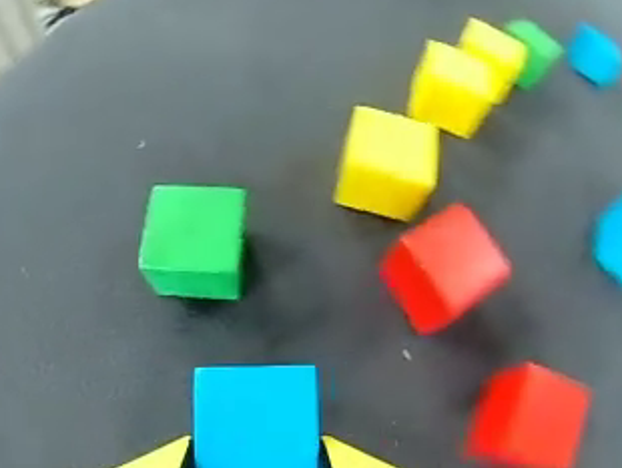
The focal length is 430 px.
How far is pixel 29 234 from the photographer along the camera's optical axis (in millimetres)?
151

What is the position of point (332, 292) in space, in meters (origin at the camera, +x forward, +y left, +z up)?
(0.154, -0.008, -0.021)

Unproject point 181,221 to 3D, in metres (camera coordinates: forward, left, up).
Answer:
(0.126, 0.039, 0.004)

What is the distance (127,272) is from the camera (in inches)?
5.85

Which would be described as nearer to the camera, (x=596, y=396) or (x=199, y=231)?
(x=199, y=231)

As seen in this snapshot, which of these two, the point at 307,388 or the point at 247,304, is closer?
the point at 307,388

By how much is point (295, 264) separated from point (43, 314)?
0.328 ft

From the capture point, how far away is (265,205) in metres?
0.17

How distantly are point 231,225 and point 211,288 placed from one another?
23 millimetres

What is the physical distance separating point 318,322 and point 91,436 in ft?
0.30

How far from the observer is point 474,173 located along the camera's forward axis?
0.19 m

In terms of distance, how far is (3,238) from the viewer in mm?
148

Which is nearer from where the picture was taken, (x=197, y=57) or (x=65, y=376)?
(x=65, y=376)

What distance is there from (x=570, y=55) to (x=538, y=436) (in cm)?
27.9

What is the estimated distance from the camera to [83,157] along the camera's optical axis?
6.68 inches

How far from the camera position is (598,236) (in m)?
0.18

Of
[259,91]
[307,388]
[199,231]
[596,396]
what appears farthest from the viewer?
[259,91]

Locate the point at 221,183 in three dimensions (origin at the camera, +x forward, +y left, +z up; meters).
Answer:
(0.170, 0.036, 0.021)

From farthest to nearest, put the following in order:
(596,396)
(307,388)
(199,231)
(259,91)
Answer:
(259,91), (596,396), (199,231), (307,388)

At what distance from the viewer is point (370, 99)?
201 mm

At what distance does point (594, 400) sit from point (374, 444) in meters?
0.11

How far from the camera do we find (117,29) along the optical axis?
213 millimetres

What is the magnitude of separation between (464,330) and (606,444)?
0.09 m
